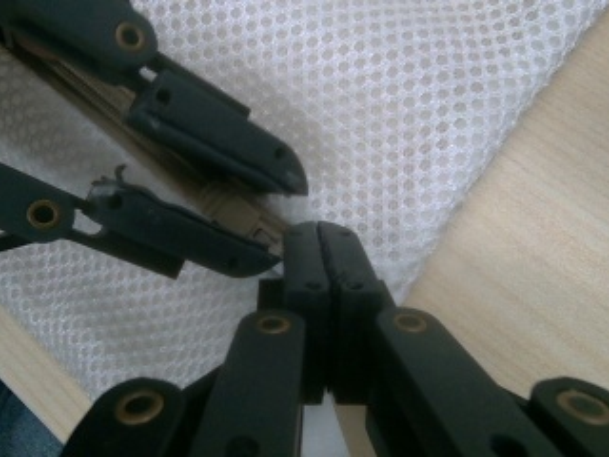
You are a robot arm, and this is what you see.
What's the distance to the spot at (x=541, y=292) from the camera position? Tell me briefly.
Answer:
4.2 in.
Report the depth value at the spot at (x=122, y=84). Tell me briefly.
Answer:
3.2 in, roughly.
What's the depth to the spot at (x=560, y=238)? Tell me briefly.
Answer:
Close to 4.2 in.
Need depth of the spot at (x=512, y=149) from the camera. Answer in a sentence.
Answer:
The spot at (x=512, y=149) sits about 4.3 in away.
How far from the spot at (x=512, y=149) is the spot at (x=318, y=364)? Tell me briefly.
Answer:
Estimated: 3.1 in.
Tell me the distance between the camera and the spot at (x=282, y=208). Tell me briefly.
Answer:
About 4.3 in.
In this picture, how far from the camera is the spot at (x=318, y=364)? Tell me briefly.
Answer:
About 2.7 in from the camera.
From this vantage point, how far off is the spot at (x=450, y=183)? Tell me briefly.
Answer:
4.1 in, roughly.
